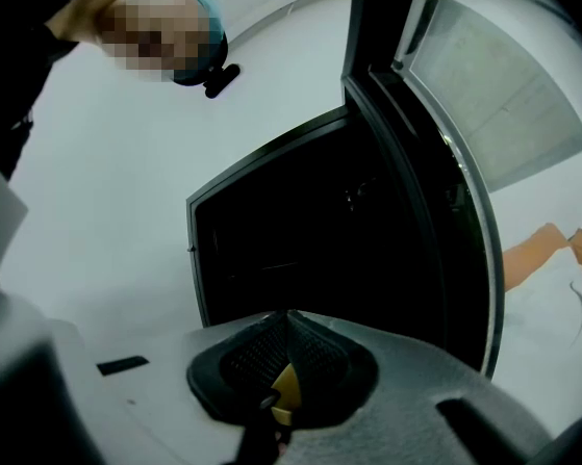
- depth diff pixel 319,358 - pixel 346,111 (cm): -5.4
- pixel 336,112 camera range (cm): 13.0
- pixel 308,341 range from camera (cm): 7.9
